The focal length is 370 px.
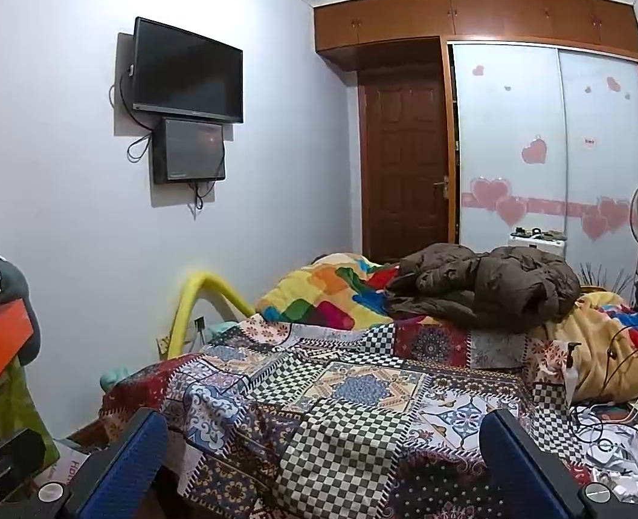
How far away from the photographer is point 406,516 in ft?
1.556

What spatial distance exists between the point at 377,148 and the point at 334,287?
7.696 ft

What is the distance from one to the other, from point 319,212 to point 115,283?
5.971 feet

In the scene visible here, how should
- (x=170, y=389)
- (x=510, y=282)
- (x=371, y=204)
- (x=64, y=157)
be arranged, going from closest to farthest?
1. (x=170, y=389)
2. (x=510, y=282)
3. (x=64, y=157)
4. (x=371, y=204)

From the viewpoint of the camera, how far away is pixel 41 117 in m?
0.985

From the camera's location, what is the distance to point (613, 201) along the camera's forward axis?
1.965 m

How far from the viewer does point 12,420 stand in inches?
21.97

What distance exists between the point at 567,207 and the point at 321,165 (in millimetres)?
1864

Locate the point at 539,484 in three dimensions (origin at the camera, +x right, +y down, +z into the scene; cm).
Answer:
(6.2, 6.0, 7.6)

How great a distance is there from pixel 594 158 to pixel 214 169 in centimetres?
240.3

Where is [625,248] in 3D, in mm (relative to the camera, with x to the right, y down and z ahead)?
(2139, -165, 1961)

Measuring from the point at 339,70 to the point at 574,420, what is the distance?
10.686ft

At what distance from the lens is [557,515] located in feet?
0.206

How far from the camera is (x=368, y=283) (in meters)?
1.427

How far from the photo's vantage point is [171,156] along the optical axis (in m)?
1.472

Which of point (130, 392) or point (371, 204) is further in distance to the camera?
point (371, 204)

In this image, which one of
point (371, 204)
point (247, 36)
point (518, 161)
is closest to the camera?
point (247, 36)

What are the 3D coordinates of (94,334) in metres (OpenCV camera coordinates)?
(-0.879, 0.268, 1.246)

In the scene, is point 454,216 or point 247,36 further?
point 454,216

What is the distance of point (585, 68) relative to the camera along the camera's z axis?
6.115 ft

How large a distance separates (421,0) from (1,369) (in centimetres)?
312.0

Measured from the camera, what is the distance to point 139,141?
1404 millimetres

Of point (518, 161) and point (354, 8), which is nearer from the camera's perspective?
point (518, 161)
